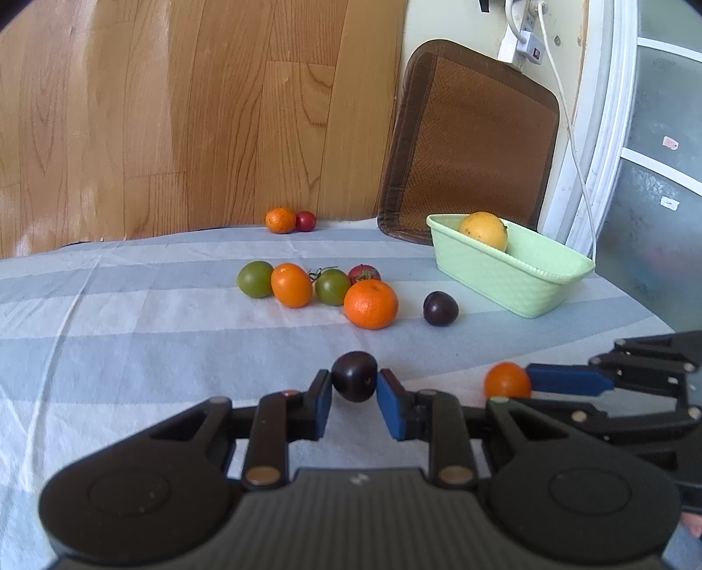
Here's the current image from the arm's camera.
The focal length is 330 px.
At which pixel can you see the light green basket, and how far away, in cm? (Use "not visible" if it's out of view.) <505, 276>, 28.0 cm
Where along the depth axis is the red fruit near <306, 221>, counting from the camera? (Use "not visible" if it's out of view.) About 42.0 cm.
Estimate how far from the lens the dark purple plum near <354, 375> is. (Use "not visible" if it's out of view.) About 14.8 cm.
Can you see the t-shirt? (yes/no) No.
